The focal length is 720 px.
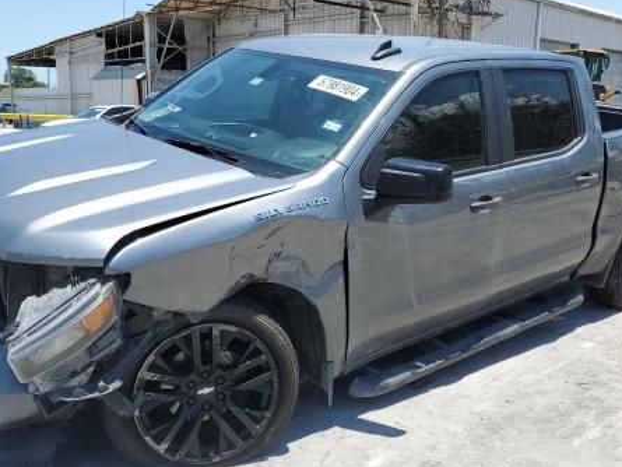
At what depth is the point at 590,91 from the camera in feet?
16.1

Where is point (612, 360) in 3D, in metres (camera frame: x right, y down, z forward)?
(1.96, 0.83, 4.75)

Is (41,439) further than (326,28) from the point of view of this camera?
No

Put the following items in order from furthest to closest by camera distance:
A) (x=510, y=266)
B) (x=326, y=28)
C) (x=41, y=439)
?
1. (x=326, y=28)
2. (x=510, y=266)
3. (x=41, y=439)

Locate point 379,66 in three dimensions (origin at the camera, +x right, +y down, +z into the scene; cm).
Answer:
(35, -85, 373)

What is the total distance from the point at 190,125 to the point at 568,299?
286 cm

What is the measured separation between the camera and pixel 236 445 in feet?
10.3

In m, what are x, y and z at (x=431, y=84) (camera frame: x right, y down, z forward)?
(0.60, -0.75, 3.71)

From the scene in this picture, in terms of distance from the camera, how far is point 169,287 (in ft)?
8.89

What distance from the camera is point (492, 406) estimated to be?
13.0ft

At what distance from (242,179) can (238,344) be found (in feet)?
2.33

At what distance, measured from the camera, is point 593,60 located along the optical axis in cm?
2493

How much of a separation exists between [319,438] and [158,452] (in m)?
0.87

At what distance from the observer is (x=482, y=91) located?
4019 millimetres

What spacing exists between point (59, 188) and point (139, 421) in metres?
1.01

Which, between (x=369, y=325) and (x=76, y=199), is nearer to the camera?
(x=76, y=199)

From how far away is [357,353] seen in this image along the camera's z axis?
11.4 ft

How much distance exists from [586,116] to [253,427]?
10.1ft

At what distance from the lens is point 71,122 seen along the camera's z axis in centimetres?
434

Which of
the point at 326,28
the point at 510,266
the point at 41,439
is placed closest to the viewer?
the point at 41,439

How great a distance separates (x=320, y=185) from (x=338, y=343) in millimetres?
745

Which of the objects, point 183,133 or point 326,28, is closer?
point 183,133

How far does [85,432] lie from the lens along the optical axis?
3.38 metres
